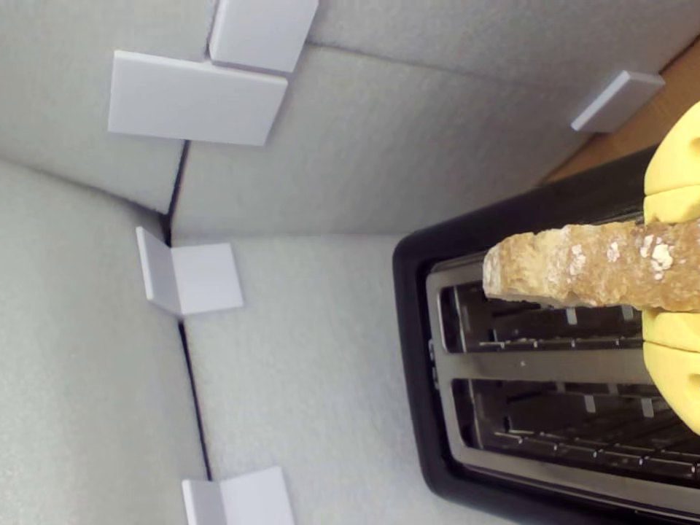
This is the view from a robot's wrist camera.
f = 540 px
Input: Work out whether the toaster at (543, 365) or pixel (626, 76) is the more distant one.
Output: Pixel (626, 76) is the more distant one.
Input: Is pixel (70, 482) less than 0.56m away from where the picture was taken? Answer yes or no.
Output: yes
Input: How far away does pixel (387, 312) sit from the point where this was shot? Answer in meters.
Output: Its depth is about 0.628m.
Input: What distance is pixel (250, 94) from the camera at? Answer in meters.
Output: I'd estimate 0.440m.
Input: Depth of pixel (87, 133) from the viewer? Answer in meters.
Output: Depth: 0.436m.
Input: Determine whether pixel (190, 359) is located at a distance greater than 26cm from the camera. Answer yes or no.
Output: yes
